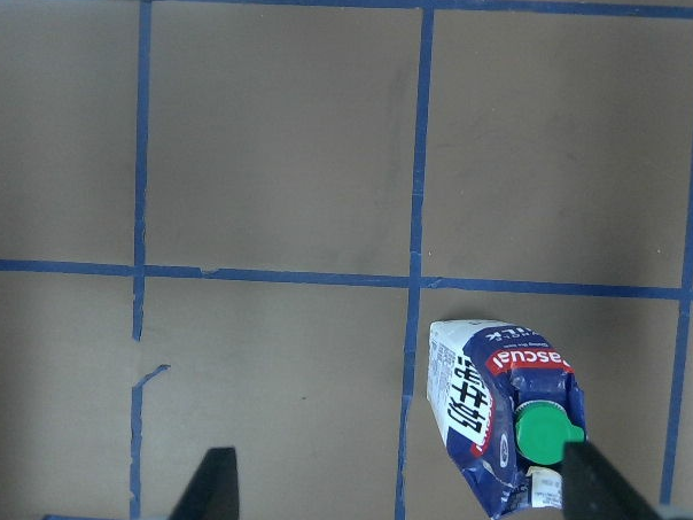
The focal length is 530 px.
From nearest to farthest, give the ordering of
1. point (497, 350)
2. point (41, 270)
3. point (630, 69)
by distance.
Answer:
point (497, 350), point (630, 69), point (41, 270)

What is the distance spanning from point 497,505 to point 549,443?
0.04 metres

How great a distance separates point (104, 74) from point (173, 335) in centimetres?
23.5

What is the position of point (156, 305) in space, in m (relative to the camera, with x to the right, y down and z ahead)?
(-0.169, 0.041, 0.479)

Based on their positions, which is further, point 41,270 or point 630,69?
point 41,270

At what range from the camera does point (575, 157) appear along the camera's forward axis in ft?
1.49

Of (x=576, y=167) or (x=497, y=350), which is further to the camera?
(x=576, y=167)

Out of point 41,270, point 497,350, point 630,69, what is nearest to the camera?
point 497,350

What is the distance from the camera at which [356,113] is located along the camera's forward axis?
0.46 m

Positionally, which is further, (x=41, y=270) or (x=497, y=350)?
(x=41, y=270)

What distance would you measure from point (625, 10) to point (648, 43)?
33 millimetres

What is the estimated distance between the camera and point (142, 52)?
1.519 ft

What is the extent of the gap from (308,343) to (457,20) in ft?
1.00

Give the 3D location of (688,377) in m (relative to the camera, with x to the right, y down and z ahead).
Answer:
(0.302, 0.103, 0.463)

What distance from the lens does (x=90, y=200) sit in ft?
1.56

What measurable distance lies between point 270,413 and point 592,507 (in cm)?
38.7

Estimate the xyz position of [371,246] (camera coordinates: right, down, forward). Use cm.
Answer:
(2.2, -1.2, 46.7)

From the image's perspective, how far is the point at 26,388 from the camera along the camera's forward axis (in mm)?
491

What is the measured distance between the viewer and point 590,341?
1.523ft

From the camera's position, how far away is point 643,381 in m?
0.47

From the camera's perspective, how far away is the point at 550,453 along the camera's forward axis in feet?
0.91

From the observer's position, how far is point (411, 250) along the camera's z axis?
0.47 meters

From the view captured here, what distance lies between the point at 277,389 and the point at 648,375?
330 millimetres
